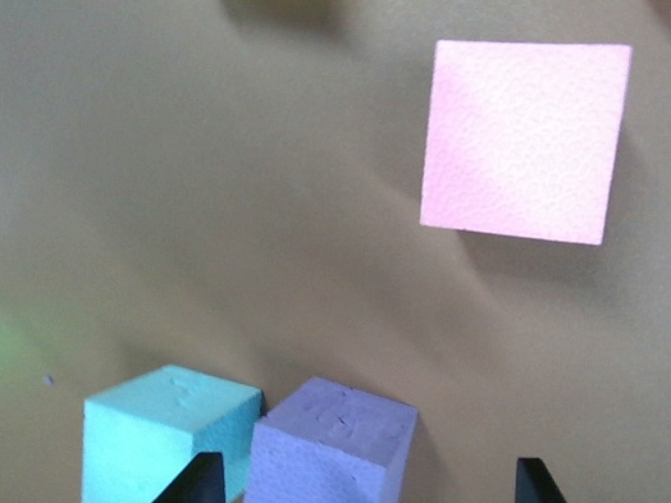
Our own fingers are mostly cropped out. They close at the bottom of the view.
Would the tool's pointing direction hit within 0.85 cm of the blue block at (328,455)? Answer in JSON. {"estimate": false}
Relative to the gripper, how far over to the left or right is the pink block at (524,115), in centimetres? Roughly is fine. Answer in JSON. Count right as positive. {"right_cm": 5}
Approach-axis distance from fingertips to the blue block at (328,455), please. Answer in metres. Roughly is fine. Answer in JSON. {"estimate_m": 0.03}
